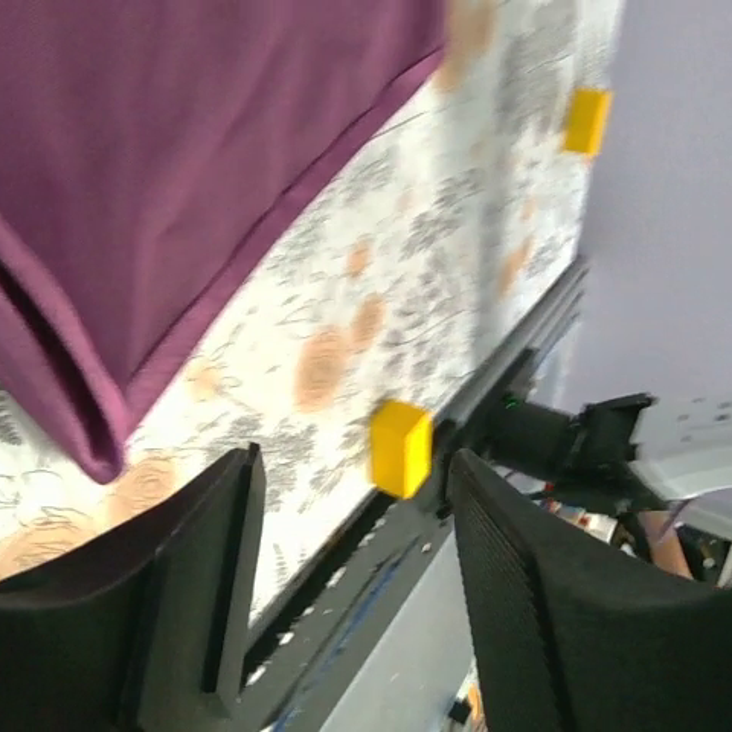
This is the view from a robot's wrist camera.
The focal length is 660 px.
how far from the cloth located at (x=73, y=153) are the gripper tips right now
9.5 centimetres
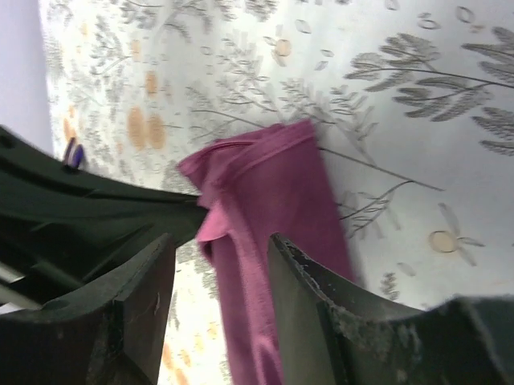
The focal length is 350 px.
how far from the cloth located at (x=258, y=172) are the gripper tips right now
3.5 centimetres
